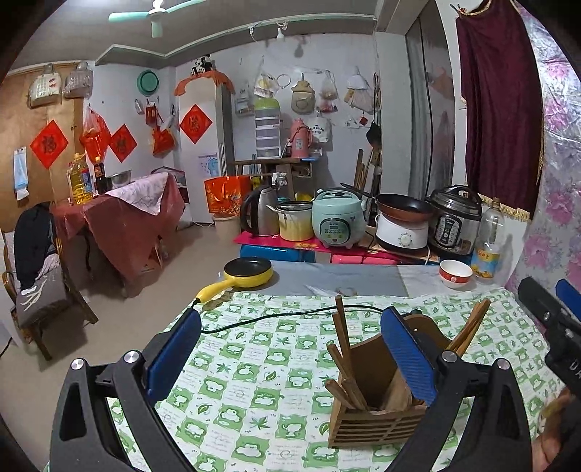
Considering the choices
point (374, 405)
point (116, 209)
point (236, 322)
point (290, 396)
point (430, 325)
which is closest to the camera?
point (430, 325)

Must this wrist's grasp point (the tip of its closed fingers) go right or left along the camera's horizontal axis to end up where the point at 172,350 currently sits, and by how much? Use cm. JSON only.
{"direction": "left", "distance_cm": 4.9}

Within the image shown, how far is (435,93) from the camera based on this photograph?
4.913ft

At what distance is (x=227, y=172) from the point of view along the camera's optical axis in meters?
2.26

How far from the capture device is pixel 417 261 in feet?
2.54

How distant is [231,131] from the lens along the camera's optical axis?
2.22 m

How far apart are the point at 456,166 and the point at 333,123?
1.46 metres

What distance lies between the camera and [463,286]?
53.3 cm

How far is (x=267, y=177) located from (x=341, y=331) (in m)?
1.99

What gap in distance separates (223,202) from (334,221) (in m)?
1.39

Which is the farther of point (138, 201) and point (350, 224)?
point (138, 201)

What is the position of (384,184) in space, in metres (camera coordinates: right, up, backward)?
(0.926, 0.628, -2.050)

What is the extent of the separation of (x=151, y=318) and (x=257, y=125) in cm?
182.3

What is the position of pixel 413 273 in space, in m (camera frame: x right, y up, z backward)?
(0.411, -0.090, -0.673)

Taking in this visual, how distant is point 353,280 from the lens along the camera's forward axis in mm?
668

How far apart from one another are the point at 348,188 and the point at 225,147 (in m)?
1.81

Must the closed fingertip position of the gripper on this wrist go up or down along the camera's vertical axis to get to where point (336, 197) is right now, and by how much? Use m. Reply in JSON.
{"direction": "up", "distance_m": 0.229}

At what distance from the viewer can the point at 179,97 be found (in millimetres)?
1841

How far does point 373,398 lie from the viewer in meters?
0.24

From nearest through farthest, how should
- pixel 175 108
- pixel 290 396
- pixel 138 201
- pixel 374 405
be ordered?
pixel 374 405, pixel 290 396, pixel 138 201, pixel 175 108

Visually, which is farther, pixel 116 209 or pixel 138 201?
pixel 138 201

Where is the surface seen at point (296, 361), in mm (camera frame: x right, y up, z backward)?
(9, -210, -373)

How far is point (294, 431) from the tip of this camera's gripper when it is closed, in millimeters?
252

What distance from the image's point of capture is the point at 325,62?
1719 millimetres

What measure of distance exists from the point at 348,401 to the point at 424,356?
0.12 metres

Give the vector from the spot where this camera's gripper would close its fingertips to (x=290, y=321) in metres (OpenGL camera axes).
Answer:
(-0.003, -0.133, -0.358)

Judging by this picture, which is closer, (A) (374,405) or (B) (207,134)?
(A) (374,405)
